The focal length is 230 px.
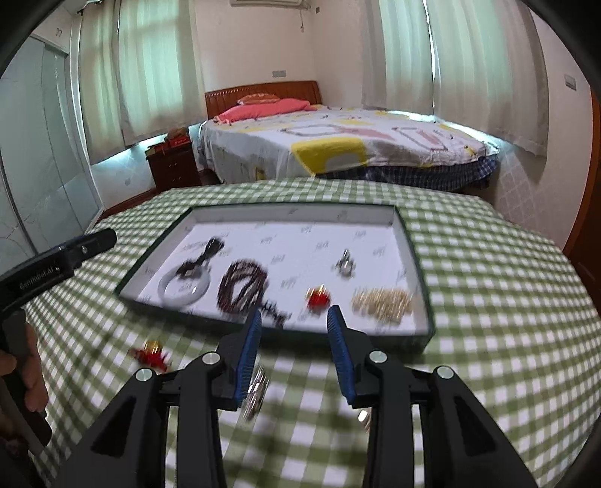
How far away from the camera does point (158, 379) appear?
6.3 centimetres

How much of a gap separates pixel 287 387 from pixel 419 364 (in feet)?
0.364

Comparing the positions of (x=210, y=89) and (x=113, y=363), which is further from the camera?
(x=210, y=89)

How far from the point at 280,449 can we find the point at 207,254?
246 millimetres

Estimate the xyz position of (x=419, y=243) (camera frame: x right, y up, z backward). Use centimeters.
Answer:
(17.4, 2.1, -28.4)

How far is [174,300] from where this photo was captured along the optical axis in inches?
9.38

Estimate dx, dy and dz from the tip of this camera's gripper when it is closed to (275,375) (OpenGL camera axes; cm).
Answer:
(-1.5, -5.8, -4.0)

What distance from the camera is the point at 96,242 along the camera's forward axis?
12.9 cm

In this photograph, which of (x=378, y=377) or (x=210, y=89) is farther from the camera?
(x=210, y=89)

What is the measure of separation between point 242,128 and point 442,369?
1255 mm

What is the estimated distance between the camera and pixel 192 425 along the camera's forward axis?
0.045 m

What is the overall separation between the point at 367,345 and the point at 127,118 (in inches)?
100.24

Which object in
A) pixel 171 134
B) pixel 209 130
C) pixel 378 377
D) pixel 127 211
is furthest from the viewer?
pixel 171 134

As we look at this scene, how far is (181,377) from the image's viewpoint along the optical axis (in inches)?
2.50

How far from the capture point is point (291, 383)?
0.162 metres

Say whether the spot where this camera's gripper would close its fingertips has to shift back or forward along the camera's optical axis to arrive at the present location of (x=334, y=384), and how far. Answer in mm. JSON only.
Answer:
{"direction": "forward", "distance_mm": 29}

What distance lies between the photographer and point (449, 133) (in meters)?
0.930

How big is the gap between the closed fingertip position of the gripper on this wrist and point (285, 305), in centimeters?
9.7

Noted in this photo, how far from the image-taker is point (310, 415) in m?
0.140

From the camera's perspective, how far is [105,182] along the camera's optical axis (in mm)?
1788

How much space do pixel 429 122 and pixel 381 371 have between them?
173.5 centimetres

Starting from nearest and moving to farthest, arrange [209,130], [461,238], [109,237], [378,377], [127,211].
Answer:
[378,377] → [109,237] → [461,238] → [127,211] → [209,130]

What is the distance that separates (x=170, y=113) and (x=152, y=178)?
2.419 feet

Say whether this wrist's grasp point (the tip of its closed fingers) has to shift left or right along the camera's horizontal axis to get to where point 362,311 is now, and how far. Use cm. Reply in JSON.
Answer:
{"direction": "right", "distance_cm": 6.5}

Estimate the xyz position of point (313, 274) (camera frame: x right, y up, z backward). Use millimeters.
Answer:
(22, -19, -254)

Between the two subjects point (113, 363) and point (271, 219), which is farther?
point (271, 219)

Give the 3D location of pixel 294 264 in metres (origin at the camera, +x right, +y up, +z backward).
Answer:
(0.002, -0.008, -0.272)
